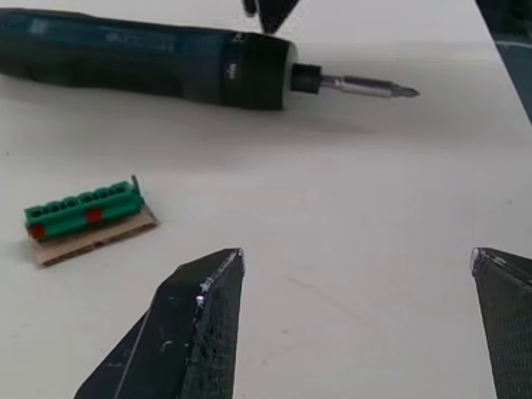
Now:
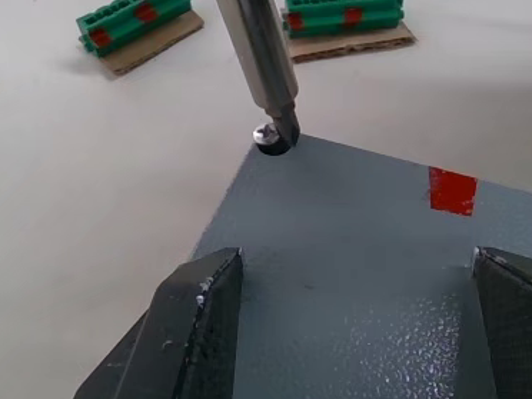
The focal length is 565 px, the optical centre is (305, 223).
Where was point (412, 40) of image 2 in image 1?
[155, 224]
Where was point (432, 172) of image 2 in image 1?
out of view
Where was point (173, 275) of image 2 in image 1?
on the gripper
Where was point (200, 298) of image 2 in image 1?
on the gripper
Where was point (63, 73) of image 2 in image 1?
out of view
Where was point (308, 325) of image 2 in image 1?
out of view
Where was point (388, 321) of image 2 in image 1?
out of view
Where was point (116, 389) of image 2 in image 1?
on the gripper
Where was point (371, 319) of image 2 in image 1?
out of view
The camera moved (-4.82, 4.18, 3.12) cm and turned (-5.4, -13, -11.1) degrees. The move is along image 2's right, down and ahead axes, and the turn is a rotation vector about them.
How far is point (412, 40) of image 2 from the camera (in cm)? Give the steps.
In image 1: (155, 224)
Lens distortion: small
Corrected for the turn = (155, 224) rotated by (5.4, 13, 11.1) degrees = (293, 156)
Shift in x = 293 - 412 = -119 px
Pixels from centre = 293 - 305 = -12 px
Depth = (focal length * move right - pixels from centre * move ahead) / shift = (565 * (-4.82) - (-12) * 3.12) / (-119) = (-2723.3 - (-37.44)) / (-119) = -2685.86 / (-119) = 22.6 cm
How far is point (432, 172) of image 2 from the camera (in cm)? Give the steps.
In image 1: out of view, so can't triangulate
Estimated depth: about 11.3 cm
